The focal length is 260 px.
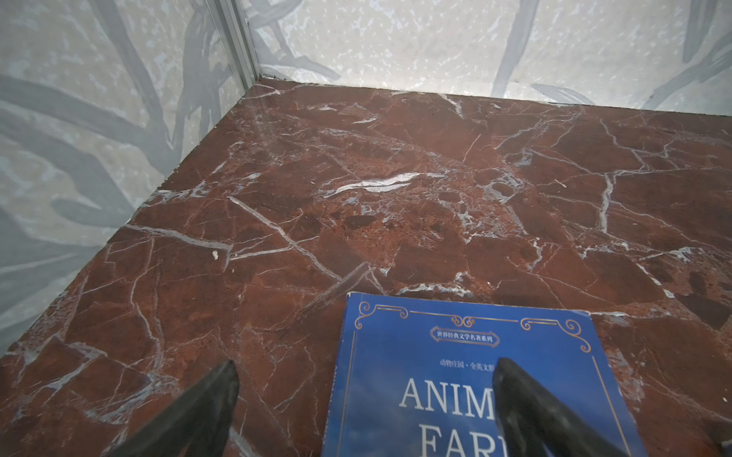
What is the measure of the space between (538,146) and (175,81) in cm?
43.7

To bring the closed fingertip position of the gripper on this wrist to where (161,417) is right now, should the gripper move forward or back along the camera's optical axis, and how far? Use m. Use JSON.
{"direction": "back", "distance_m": 0.027}

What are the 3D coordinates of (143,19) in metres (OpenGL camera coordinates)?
(-0.233, 0.205, -0.269)

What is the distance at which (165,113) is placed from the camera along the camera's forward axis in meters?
0.306

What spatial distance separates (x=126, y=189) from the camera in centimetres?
27.3

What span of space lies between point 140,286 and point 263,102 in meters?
0.263

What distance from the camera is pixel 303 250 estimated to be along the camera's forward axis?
0.696 feet

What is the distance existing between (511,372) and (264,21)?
0.476 metres

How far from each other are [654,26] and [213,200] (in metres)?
0.534

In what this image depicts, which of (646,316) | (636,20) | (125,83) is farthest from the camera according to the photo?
(636,20)

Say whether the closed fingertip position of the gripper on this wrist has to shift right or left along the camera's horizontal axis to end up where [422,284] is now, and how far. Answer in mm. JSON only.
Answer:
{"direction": "right", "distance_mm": 43}

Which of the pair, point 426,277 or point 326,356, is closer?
point 326,356

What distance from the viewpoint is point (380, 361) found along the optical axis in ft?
0.487

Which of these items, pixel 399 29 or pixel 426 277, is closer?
pixel 426 277

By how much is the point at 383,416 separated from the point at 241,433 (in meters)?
0.080

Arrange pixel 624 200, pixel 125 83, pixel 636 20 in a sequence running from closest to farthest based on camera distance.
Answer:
1. pixel 624 200
2. pixel 125 83
3. pixel 636 20

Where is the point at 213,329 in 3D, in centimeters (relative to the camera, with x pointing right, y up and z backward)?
(-10.3, -6.6, -17.5)

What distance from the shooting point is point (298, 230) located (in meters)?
0.224

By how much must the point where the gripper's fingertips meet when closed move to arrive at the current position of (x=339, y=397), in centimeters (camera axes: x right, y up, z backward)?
(-1.3, -3.6, -4.3)

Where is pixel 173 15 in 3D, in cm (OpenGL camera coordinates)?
(-22.4, 23.3, -30.0)

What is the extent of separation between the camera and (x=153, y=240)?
22.0cm

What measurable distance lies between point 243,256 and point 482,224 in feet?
0.673

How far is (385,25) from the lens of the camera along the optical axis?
35.1 cm

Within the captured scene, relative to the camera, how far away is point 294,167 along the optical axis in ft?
0.901

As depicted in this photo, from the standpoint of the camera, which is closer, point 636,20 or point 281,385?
point 281,385

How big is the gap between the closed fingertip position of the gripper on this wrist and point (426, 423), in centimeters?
6.5

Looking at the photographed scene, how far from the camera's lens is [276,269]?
0.663 feet
